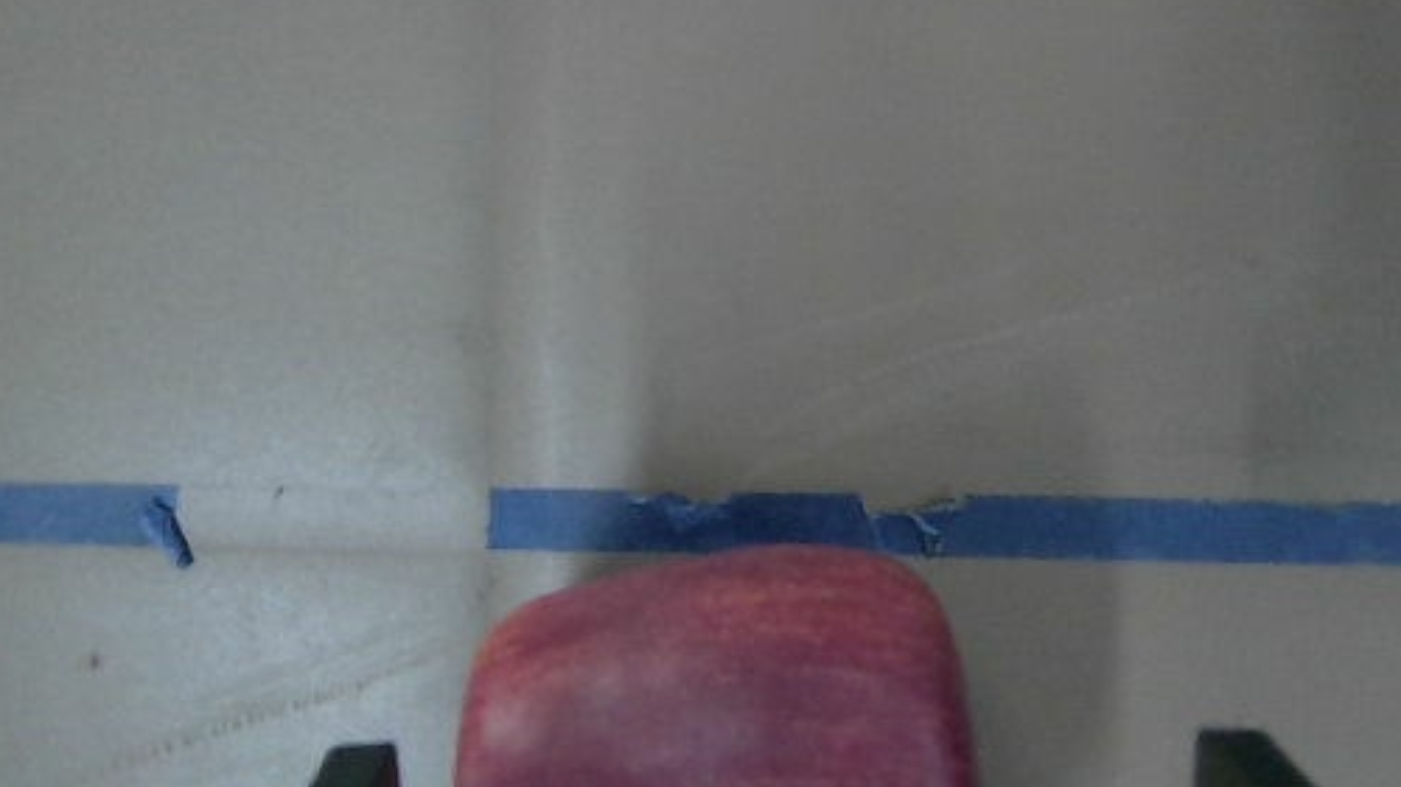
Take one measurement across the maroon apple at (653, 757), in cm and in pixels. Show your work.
Physical span ~ 6.1 cm
Endpoints: (458, 757), (968, 757)
Span in pixels = 968 - 458 = 510 px
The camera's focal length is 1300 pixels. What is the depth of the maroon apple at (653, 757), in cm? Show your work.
Distance = focal length * physical span / span in pixels = 1300 * 6.1 / 510 = 15.5 cm
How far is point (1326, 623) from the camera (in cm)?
20.2
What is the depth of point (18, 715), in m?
0.21
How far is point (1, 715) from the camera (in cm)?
21.3
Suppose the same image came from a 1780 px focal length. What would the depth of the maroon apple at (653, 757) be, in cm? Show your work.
Distance = focal length * physical span / span in pixels = 1780 * 6.1 / 510 = 21.3 cm
